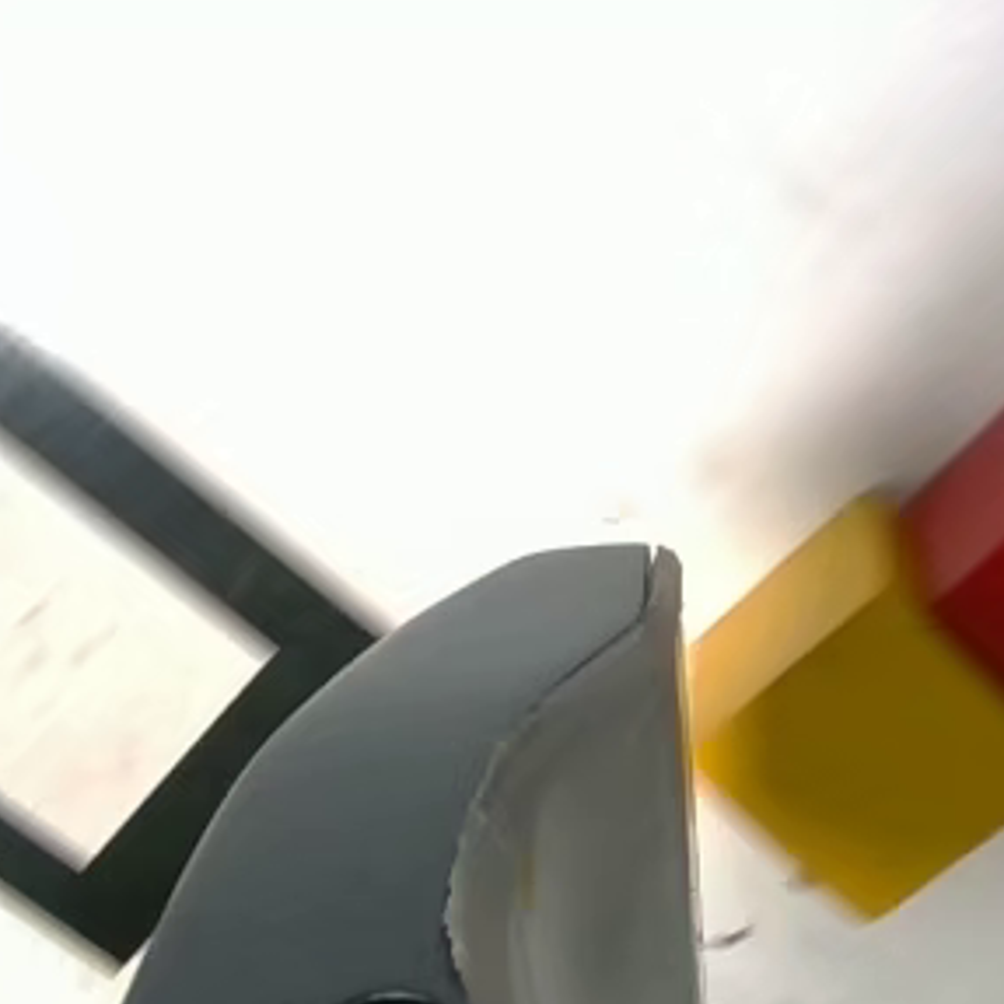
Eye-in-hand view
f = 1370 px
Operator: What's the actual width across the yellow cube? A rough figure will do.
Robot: 4 cm
